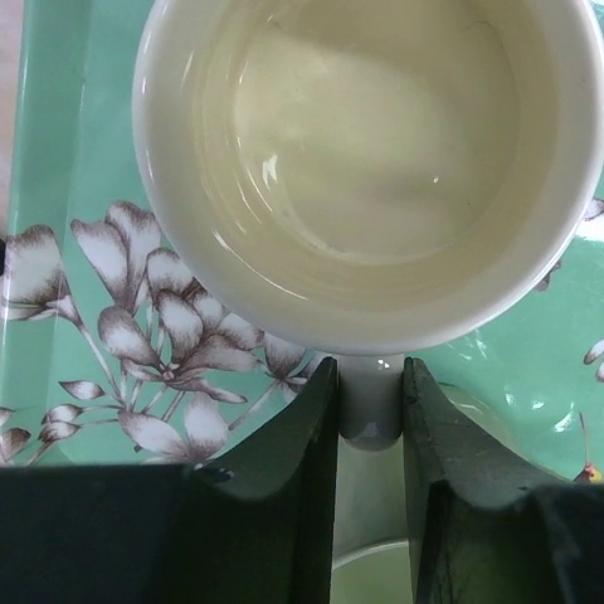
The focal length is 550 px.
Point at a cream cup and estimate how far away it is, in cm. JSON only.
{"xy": [371, 165], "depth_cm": 12.9}
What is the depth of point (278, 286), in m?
0.113
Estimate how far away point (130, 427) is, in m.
0.227
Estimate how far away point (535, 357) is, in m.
0.209
